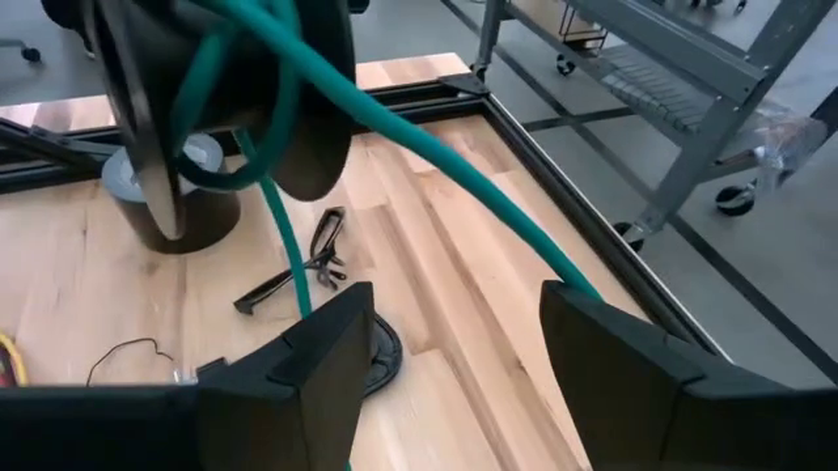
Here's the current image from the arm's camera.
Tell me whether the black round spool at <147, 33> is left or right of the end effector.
Left.
